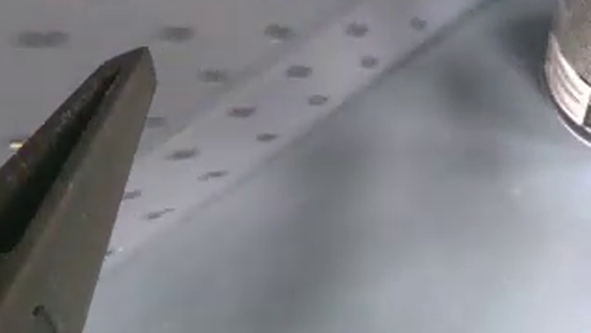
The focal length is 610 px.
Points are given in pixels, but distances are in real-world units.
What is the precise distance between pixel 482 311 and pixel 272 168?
0.094 metres

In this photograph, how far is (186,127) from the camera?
20.0 cm

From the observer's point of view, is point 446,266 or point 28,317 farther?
point 446,266

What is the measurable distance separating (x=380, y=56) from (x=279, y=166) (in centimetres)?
5.8

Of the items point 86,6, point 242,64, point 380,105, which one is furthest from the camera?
point 380,105

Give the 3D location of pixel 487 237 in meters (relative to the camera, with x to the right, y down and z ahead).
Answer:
(0.069, 0.025, 0.216)

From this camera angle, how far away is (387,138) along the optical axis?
9.26 inches

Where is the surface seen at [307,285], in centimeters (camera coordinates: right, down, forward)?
(0.5, 4.3, 22.7)

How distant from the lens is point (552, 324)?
202mm

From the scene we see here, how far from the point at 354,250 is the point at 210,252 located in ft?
0.181

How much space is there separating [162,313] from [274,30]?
0.118 metres

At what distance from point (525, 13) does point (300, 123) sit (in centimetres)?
10.2

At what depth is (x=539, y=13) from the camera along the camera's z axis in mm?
236

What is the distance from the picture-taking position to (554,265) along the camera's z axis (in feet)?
0.681

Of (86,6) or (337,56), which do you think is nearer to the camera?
(86,6)

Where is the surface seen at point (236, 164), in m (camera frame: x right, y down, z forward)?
(-0.022, -0.001, 0.233)

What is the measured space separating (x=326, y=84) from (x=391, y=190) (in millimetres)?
47

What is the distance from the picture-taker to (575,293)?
204mm

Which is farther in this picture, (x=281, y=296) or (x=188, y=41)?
(x=281, y=296)

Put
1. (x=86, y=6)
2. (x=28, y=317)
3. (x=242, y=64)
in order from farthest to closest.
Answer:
(x=242, y=64), (x=86, y=6), (x=28, y=317)

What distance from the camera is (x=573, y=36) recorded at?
6.58 inches

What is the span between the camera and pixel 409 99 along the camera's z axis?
0.779ft

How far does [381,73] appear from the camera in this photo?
0.238 meters
